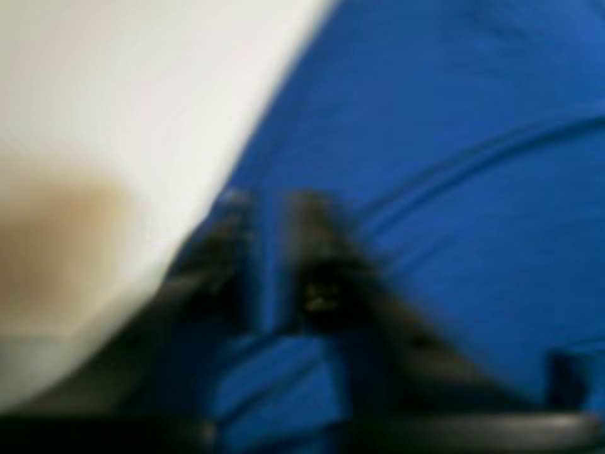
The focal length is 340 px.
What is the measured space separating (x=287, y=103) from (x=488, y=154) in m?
0.14

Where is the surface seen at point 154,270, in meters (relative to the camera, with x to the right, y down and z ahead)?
(-0.086, 0.025, 0.193)

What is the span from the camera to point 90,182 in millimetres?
191

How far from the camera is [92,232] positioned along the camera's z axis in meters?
0.19

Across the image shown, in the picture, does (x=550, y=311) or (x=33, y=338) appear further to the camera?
(x=550, y=311)

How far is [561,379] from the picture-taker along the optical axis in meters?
0.22

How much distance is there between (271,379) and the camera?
0.19m

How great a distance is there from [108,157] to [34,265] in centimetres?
7.3

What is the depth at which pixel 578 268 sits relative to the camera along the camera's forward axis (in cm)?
24.6

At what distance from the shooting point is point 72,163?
190mm

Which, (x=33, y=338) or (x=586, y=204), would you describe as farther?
(x=586, y=204)

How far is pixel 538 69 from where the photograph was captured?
0.26 metres

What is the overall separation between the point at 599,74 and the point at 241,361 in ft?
1.07

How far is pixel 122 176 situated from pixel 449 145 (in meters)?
0.20

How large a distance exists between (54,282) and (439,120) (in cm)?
25.4

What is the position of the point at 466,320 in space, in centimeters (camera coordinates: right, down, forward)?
(9.9, 5.7, 21.5)

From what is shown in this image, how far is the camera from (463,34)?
25.3 centimetres

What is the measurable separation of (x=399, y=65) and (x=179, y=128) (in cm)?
15.4

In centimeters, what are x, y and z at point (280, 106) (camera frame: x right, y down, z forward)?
(-1.4, -7.6, 21.7)

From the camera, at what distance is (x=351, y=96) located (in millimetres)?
221
